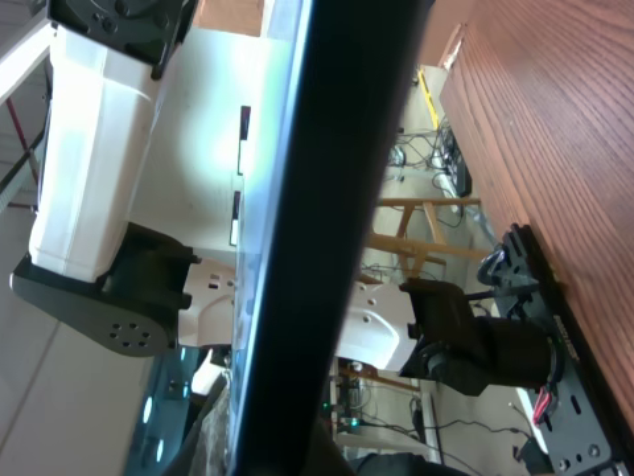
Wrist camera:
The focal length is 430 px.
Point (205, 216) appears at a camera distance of 4044mm.
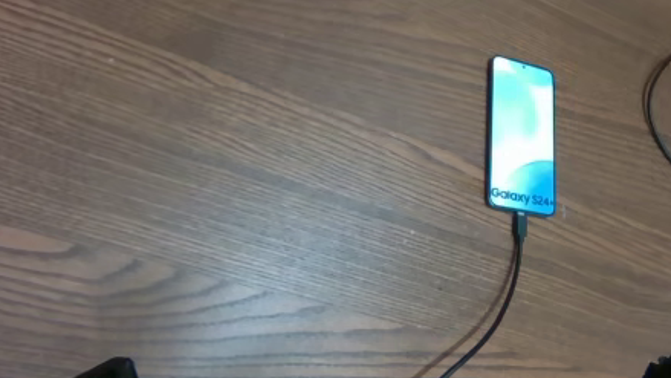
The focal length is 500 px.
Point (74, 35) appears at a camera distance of 390mm.
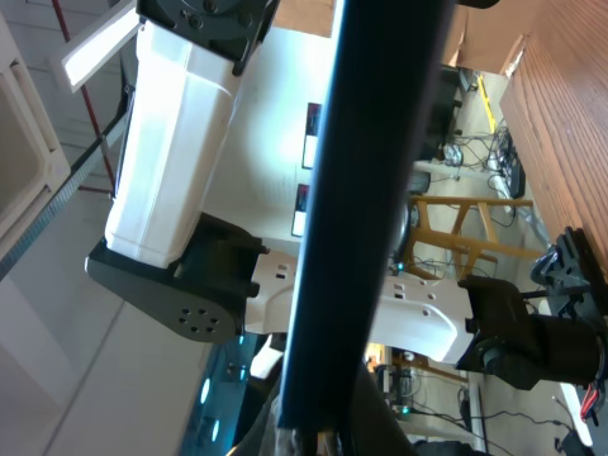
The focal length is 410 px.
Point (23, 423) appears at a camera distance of 3196mm.
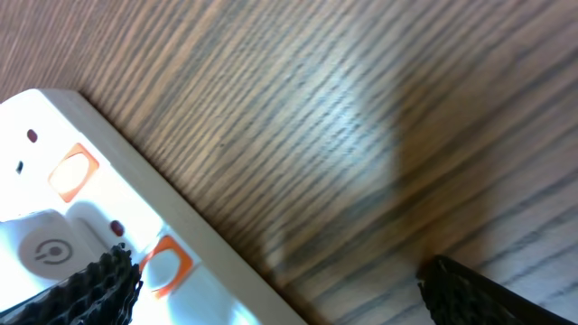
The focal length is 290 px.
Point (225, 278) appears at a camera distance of 107mm.
